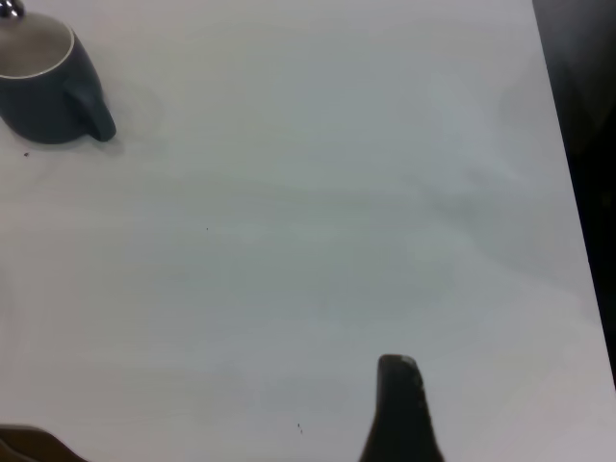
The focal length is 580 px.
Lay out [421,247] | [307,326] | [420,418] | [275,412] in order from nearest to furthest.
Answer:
1. [420,418]
2. [275,412]
3. [307,326]
4. [421,247]

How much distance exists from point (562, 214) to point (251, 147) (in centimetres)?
30.0

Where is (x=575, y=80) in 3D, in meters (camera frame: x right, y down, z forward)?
(0.449, -0.257, 0.974)

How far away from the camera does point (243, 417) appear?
17.88 inches

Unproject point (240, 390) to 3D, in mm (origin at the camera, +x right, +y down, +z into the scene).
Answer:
(-49, 122, 463)

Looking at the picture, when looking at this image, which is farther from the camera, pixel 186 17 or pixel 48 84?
pixel 186 17

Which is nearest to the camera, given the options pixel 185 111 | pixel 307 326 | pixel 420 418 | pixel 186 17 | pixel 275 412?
pixel 420 418

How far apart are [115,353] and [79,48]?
26.8 cm

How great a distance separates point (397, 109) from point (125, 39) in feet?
0.979

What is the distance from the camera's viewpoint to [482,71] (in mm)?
628

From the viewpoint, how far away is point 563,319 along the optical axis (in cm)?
50.2

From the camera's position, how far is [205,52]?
2.053ft

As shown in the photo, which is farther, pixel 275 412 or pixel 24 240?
pixel 24 240

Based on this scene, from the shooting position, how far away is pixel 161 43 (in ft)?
2.062

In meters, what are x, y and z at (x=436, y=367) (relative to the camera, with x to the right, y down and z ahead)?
(0.109, 0.107, 0.478)

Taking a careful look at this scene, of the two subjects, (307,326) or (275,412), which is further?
(307,326)

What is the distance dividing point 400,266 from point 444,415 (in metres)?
0.130

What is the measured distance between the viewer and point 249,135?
578 mm

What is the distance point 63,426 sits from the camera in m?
0.446

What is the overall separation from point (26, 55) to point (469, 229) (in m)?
0.428

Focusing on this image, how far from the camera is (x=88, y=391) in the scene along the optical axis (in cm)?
45.9

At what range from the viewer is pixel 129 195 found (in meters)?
0.541

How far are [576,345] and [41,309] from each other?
444 millimetres
